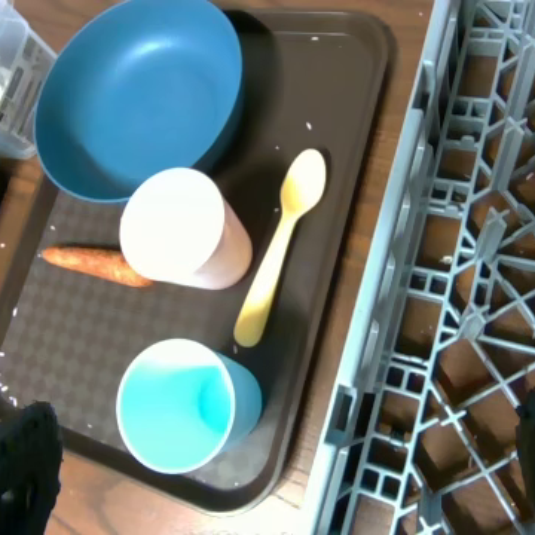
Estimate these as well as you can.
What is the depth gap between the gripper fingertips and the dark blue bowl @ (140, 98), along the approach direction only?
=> 41.3 cm
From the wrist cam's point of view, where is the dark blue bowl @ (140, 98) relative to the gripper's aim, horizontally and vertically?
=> 13.6 cm left / 2.5 cm up
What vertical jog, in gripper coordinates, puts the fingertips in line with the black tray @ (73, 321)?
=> 14.8 cm down
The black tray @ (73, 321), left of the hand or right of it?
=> Left
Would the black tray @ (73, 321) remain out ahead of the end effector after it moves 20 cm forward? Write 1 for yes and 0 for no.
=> 1
